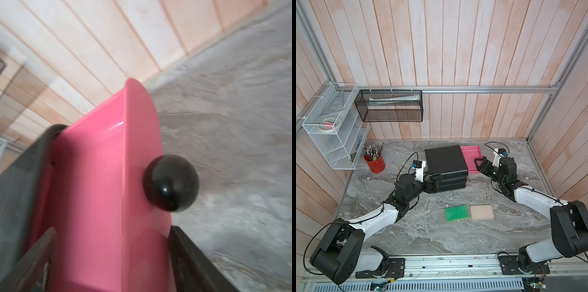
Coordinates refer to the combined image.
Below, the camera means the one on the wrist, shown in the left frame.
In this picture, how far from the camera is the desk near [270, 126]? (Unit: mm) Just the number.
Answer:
234
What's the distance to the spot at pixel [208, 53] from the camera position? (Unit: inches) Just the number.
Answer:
13.3
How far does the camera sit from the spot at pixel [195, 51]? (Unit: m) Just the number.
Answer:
0.369
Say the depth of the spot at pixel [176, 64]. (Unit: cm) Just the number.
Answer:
39.9
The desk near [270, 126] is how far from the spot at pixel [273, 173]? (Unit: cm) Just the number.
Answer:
5.6
